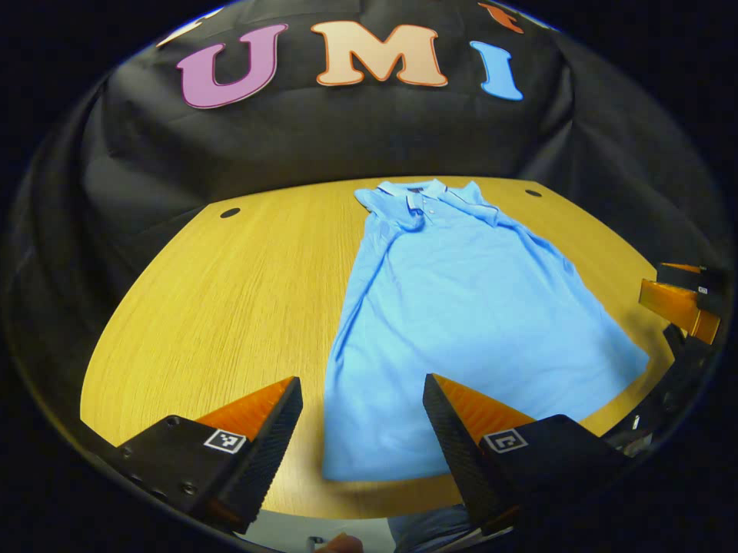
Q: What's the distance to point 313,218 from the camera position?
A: approx. 17.3 inches
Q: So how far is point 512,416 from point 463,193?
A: approx. 20.8 inches
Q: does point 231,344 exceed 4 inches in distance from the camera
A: yes
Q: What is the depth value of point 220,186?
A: approx. 22.2 inches
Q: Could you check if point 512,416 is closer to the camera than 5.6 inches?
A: yes
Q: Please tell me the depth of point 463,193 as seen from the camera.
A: approx. 19.7 inches
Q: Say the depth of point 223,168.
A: approx. 20.6 inches
